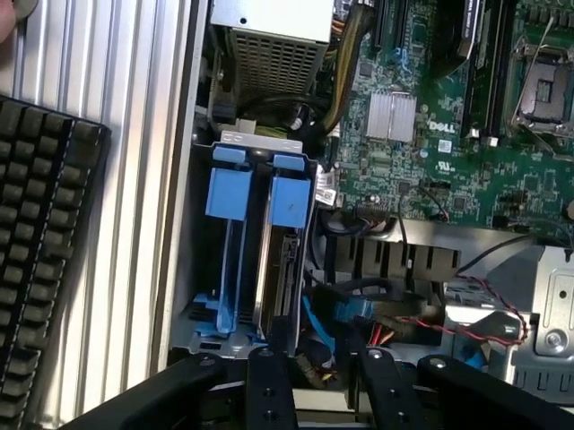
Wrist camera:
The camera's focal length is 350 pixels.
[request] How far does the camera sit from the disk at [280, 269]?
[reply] roughly 20.2 cm
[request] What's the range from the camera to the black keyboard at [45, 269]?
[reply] roughly 30.5 cm
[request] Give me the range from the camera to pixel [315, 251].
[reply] roughly 33.6 cm
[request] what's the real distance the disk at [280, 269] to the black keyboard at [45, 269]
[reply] roughly 23.2 cm
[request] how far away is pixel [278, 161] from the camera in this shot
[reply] roughly 19.0 cm
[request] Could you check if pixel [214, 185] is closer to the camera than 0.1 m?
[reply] nope
